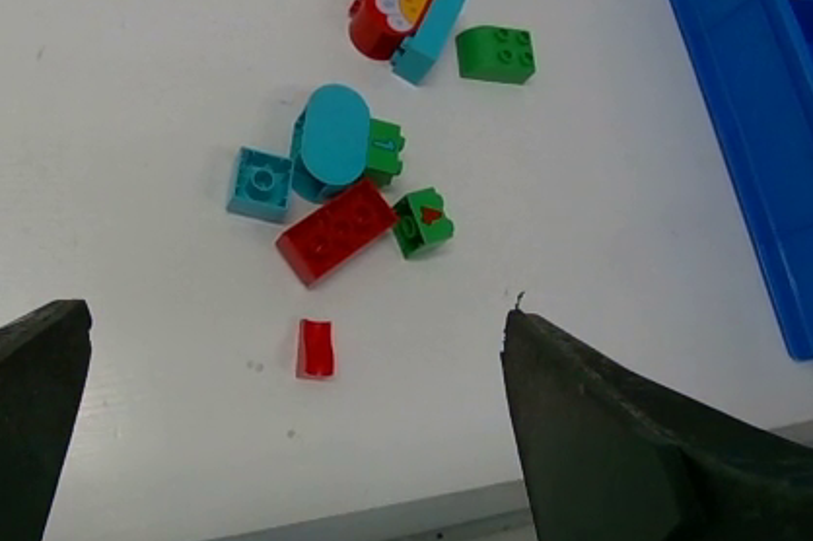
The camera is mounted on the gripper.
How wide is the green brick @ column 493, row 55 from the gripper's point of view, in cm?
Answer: Around 3.5 centimeters across.
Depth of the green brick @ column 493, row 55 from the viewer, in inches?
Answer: Around 19.7 inches.
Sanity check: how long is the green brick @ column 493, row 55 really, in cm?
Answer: Around 5.0 centimeters long.
